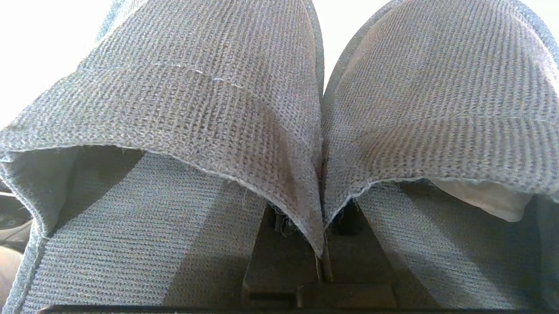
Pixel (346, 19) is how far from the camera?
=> Approximately 0.373 m.
